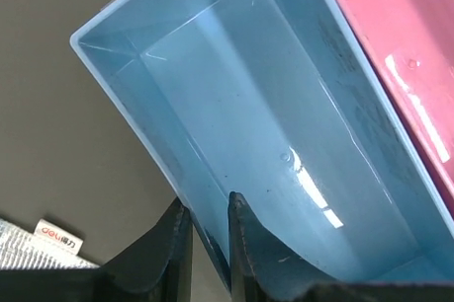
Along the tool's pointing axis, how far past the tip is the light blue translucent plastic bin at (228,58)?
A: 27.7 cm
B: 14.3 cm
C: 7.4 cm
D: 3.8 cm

C

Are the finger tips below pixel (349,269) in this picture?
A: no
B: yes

A

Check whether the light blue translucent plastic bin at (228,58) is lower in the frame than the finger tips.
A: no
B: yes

A

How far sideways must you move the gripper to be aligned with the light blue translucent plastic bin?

Right by 0.8 cm

